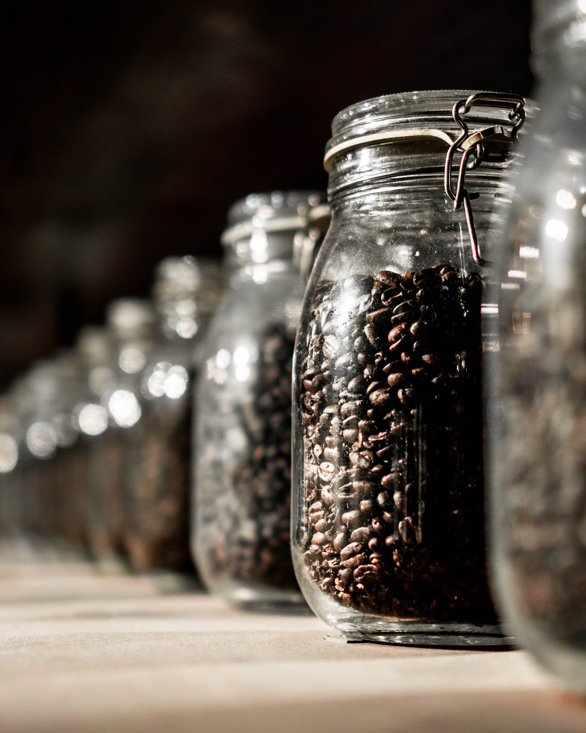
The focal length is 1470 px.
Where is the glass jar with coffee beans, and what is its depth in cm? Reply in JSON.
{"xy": [401, 368], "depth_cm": 58.1}
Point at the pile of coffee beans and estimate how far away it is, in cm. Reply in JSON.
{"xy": [395, 446], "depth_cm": 57.7}
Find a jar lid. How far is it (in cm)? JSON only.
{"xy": [415, 132], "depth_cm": 60.9}
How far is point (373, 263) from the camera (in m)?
0.607
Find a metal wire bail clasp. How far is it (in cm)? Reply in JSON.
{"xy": [478, 152], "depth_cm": 59.4}
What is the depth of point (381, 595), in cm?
57.1
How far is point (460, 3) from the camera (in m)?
0.726
